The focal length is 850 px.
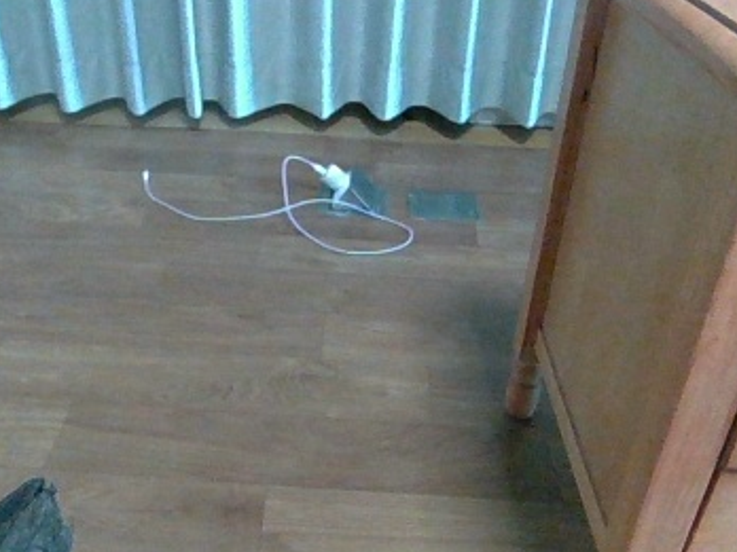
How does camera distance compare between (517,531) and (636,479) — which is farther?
(517,531)

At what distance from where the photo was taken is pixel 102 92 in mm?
1728

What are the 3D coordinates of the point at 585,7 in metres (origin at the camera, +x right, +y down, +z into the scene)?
(0.181, -0.224, 0.736)

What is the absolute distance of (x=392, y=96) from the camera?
1.739 m

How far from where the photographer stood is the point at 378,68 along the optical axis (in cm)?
171.8

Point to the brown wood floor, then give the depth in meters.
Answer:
(176, 438), 0.914 meters

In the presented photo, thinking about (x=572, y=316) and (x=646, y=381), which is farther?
(x=572, y=316)

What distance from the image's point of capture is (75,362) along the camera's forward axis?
101.8cm

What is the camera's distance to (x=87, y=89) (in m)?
1.722

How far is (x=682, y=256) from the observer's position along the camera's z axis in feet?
1.668

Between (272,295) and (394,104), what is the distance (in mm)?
702

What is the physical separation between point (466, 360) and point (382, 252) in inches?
11.70

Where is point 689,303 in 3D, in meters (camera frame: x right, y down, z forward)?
(0.180, 0.016, 0.485)

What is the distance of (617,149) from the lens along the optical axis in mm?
662

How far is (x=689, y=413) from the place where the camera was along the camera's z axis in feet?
1.630

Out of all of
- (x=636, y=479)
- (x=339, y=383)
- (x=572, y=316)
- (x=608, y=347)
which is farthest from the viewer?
(x=339, y=383)

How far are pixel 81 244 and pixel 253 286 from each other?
0.960ft

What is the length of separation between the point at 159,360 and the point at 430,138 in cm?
91.0
